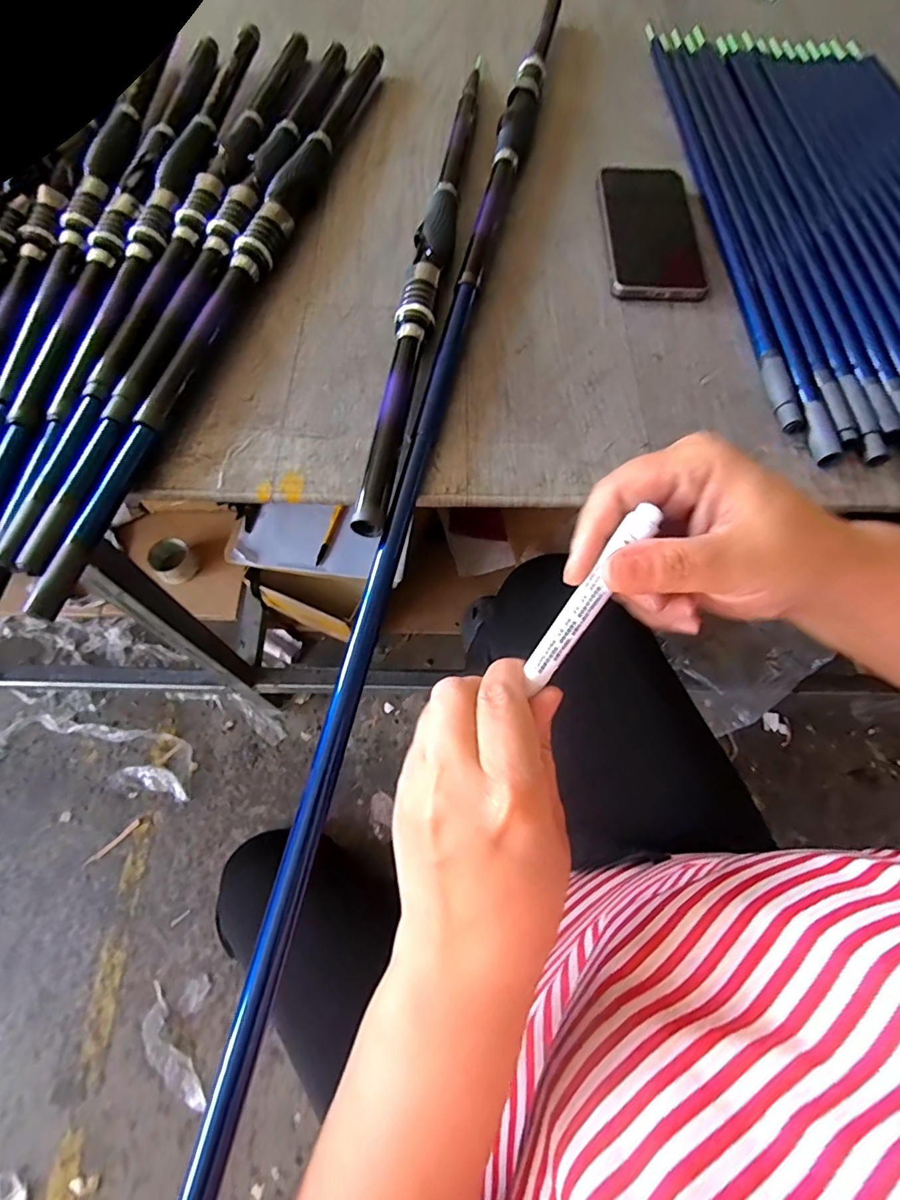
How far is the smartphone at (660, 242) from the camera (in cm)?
43.7
